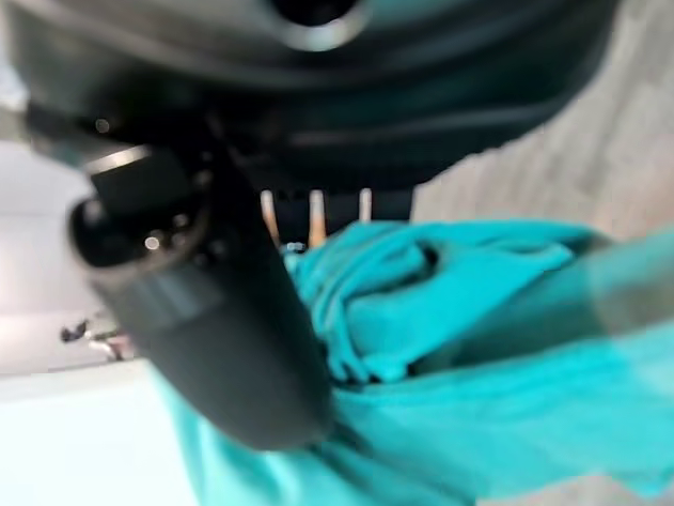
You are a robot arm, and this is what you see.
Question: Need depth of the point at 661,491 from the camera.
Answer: 0.103 meters.

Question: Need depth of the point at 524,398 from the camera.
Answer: 0.088 meters.

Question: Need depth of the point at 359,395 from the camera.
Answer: 0.090 meters.

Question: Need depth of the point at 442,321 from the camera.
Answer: 0.097 meters.

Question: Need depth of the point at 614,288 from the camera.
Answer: 0.088 meters.

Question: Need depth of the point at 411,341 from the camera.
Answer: 0.094 meters.

